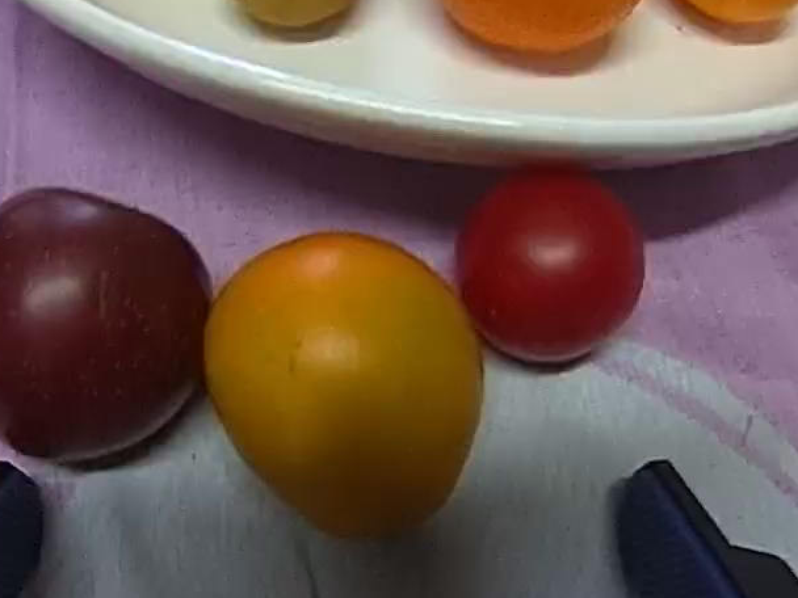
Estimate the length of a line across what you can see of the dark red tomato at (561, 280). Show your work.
Real span ≈ 2.8 cm
Endpoints: (488, 192), (606, 335)
Span in pixels = √((606 − 488)² + (335 − 192)²) = 185 px
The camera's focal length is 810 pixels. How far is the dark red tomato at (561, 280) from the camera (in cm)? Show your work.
Distance = focal length × real span / span in pixels = 810 × 2.8 / 185 = 12.3 cm
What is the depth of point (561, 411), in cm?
12.4
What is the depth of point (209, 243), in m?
0.140
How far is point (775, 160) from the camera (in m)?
0.153
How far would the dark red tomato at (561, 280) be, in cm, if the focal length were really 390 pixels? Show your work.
Distance = focal length × real span / span in pixels = 390 × 2.8 / 185 = 5.9 cm
